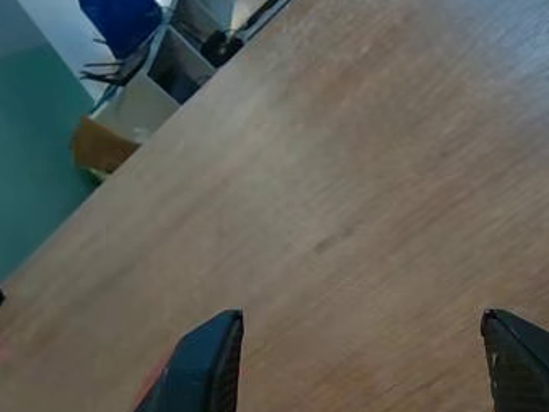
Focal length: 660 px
> Find the distance between pixel <259, 276> and the camera. (Unit: cm) No need to be exact. Return JSON.
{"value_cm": 31}
> I'm wondering how far pixel <331, 82> is from pixel <25, 331>. (Unit: cm) No need to be exact. Return JSON.
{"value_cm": 34}
> Can you tell how far pixel <331, 82> is from the camera in cm? No need to be exact. Return JSON.
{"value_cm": 40}
> camera to pixel <476, 13> distance pls
(Unit: cm) No need to be exact. Return JSON.
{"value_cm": 32}
